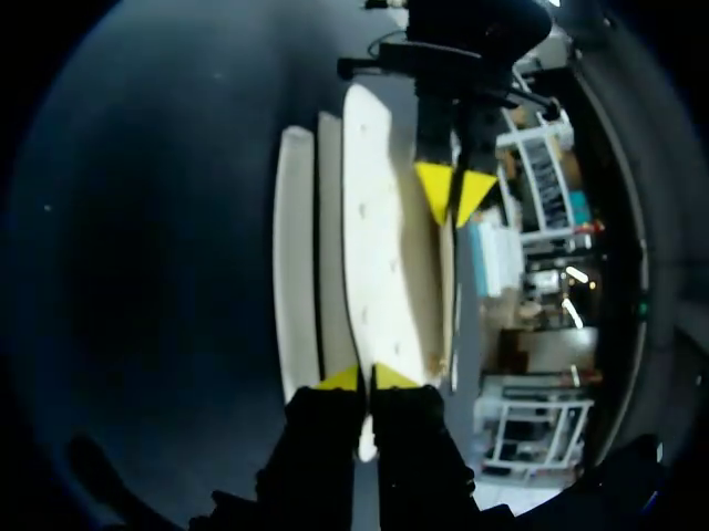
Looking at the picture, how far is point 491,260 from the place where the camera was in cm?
148.2

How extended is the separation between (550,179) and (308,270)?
9.399 feet

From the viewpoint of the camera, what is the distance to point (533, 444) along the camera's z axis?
88.46 inches

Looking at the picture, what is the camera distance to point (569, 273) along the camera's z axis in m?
3.332

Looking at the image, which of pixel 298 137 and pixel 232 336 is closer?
pixel 232 336

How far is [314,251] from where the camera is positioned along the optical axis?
14.5cm

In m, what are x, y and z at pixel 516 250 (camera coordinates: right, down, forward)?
(1.050, -0.174, 1.406)

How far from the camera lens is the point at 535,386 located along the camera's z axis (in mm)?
2357

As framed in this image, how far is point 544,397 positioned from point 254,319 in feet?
11.961

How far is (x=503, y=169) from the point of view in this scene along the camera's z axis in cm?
224.6

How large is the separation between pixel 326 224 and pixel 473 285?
0.374 m

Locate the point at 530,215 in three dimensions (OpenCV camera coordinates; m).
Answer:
(1.923, -0.709, 2.228)

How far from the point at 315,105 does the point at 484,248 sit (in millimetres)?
1609

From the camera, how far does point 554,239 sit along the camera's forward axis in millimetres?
1987

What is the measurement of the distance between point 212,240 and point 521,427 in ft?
13.471

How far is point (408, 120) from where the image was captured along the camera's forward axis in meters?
0.298

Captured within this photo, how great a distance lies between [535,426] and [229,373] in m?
4.072

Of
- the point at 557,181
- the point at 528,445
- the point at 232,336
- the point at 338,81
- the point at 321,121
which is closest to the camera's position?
the point at 232,336

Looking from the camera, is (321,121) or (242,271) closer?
(242,271)

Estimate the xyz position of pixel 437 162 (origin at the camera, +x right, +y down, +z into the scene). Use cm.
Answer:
(4.2, -6.8, 12.6)

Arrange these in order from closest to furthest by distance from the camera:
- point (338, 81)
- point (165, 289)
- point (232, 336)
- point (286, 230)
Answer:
1. point (165, 289)
2. point (232, 336)
3. point (286, 230)
4. point (338, 81)

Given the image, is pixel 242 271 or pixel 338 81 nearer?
pixel 242 271

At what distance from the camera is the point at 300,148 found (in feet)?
0.469
